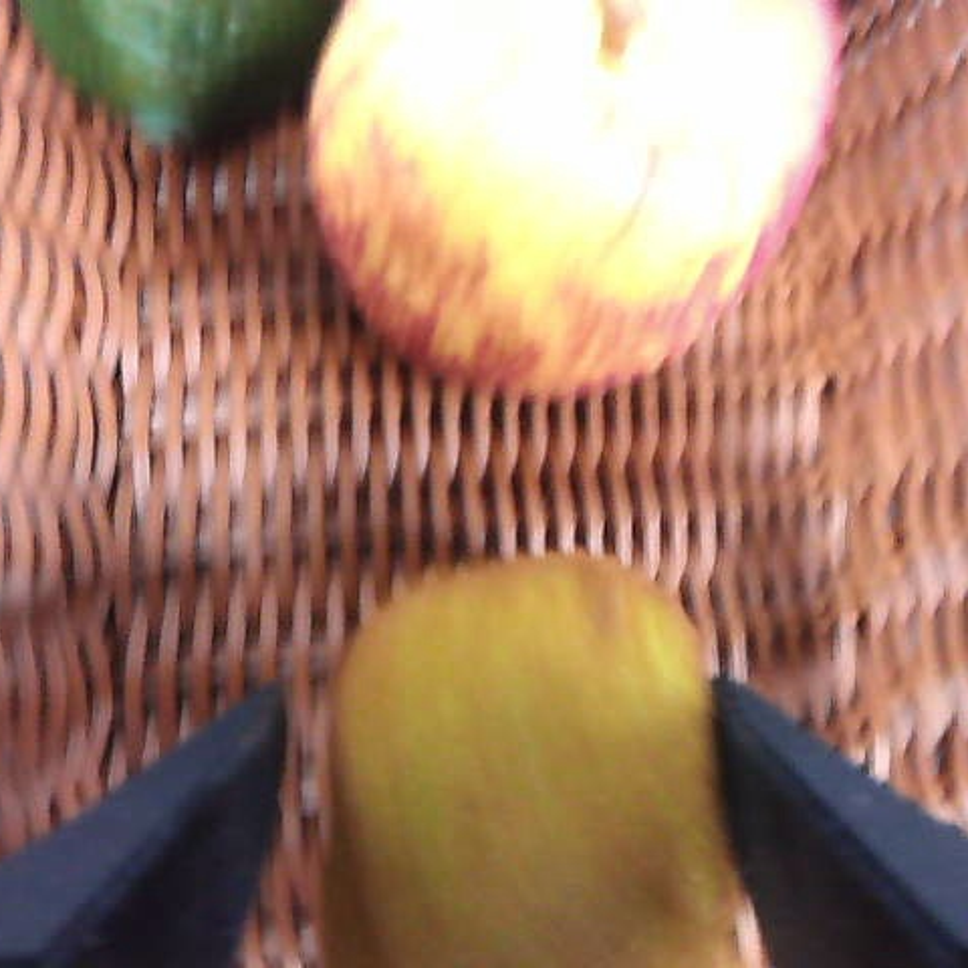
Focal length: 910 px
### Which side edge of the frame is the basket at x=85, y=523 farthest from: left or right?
right

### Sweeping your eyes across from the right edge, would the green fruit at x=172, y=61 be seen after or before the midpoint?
after

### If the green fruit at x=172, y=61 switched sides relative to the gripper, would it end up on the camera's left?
no

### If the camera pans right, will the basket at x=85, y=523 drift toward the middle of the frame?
no

